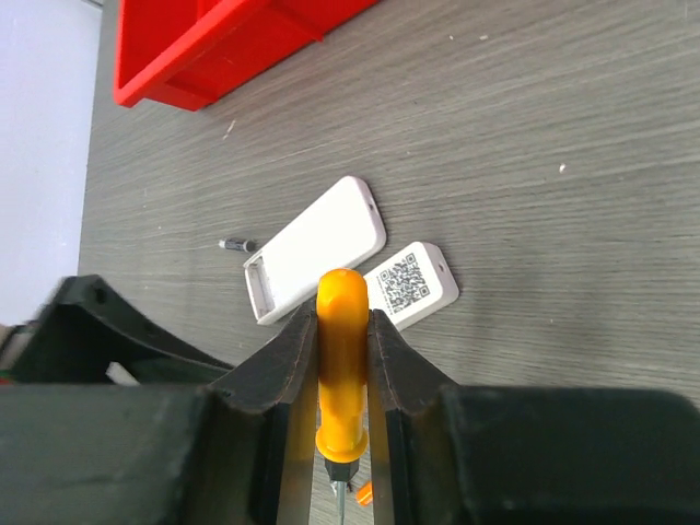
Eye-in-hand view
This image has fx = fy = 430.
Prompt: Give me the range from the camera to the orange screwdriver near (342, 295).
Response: 11.8 cm

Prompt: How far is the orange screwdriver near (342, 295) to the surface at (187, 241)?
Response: 36.4 cm

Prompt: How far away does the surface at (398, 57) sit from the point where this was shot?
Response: 27.4 cm

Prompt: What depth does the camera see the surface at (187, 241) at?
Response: 44.0 cm

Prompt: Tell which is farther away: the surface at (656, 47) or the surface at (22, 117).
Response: the surface at (22, 117)

